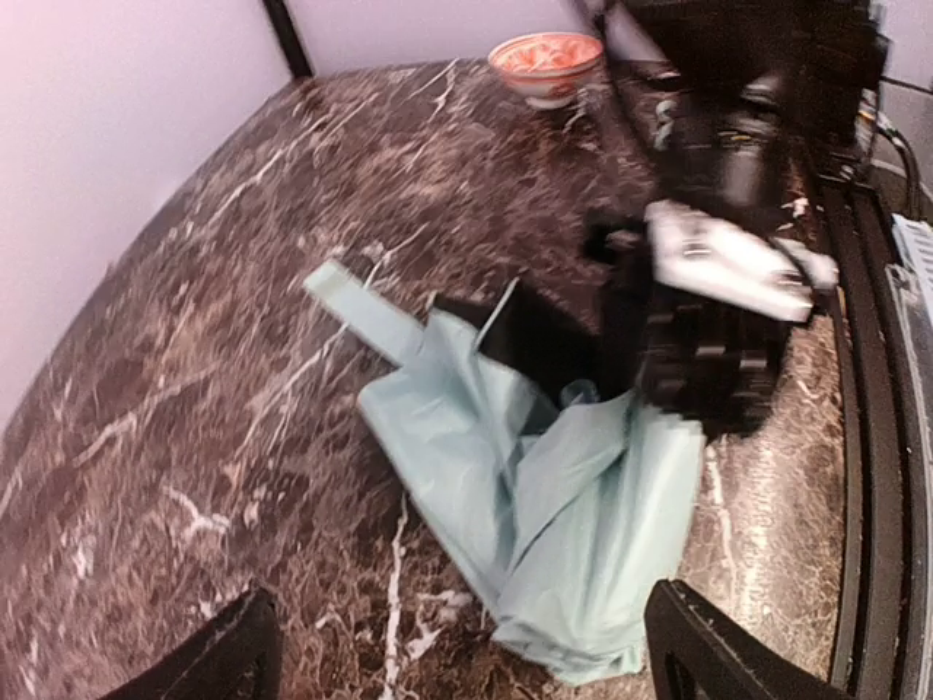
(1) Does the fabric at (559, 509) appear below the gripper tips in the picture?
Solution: No.
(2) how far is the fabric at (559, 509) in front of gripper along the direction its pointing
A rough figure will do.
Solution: Looks like 72 mm.
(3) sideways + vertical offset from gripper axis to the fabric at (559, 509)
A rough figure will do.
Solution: It's 35 mm right and 35 mm down.
